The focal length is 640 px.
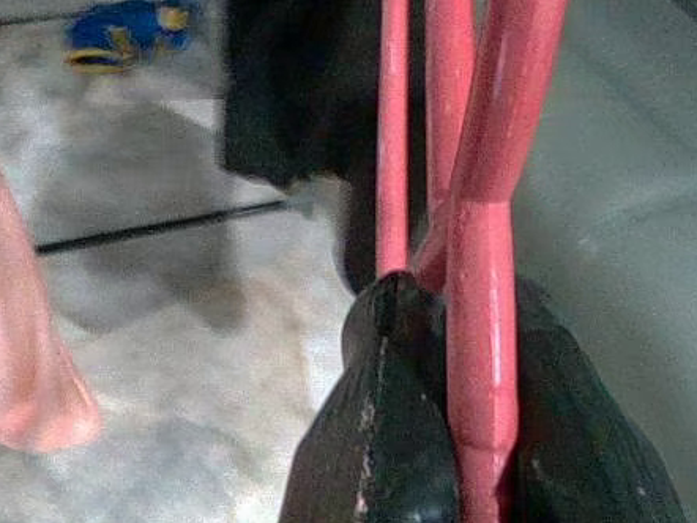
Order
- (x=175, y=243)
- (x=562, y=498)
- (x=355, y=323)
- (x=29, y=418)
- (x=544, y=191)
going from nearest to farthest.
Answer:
1. (x=562, y=498)
2. (x=355, y=323)
3. (x=29, y=418)
4. (x=544, y=191)
5. (x=175, y=243)

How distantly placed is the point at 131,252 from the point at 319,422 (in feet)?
3.026

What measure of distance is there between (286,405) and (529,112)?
786 mm

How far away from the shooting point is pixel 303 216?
102.7 centimetres

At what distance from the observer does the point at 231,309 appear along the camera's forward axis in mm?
896

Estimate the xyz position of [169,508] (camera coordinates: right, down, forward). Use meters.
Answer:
(-0.198, 0.275, 0.723)

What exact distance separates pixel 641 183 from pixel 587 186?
1.82 inches

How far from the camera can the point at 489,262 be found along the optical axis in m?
0.062

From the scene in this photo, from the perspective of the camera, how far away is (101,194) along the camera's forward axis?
997 mm

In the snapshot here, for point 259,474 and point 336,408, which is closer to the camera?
point 336,408

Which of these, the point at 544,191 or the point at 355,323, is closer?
the point at 355,323

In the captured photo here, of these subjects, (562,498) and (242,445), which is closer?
(562,498)

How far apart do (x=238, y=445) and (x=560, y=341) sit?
75.6 centimetres

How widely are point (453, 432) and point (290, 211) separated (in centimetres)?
97.6

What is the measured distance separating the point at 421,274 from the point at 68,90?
123.1 centimetres

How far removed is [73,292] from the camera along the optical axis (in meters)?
0.884

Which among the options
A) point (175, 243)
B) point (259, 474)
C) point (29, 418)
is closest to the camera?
point (29, 418)

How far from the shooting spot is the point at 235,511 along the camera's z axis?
2.380 ft

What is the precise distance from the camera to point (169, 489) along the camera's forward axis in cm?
73.6

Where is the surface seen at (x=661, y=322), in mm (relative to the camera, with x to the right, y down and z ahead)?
(254, 49, 493)

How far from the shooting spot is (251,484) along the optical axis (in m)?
0.746

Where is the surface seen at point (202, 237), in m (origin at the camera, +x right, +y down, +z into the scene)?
(-0.217, -0.037, 0.970)

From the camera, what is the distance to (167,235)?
96.4cm
